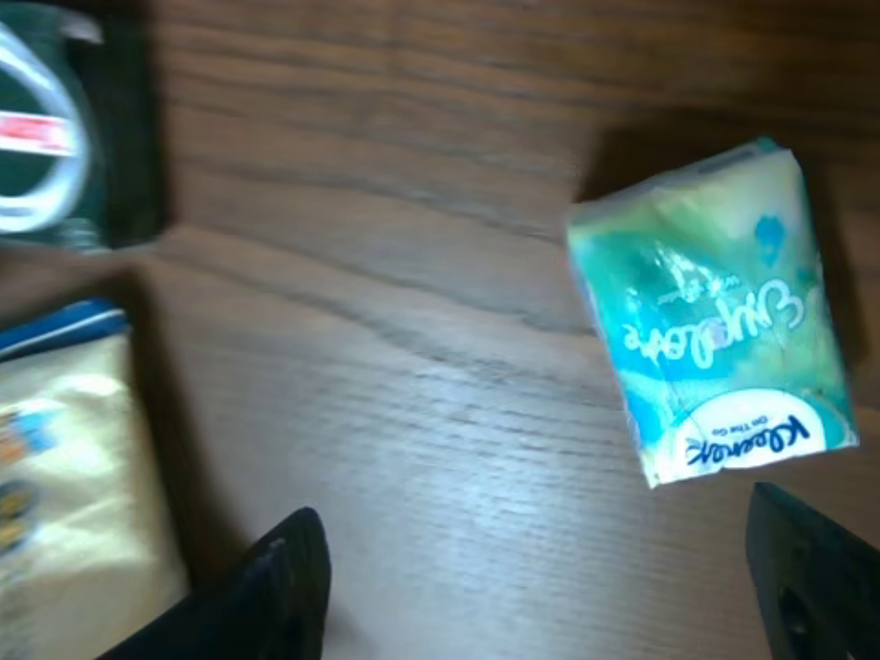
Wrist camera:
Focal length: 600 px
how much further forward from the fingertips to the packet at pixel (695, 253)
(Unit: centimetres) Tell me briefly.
5.4 cm or so.
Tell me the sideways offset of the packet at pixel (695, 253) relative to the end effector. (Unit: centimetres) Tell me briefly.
Best guess: 3.9 cm to the right.
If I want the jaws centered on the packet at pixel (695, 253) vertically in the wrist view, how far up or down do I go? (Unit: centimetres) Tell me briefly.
Should be 3.2 cm up.
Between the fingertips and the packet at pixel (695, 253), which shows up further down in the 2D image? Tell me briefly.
In the 2D image, the fingertips appear further down.
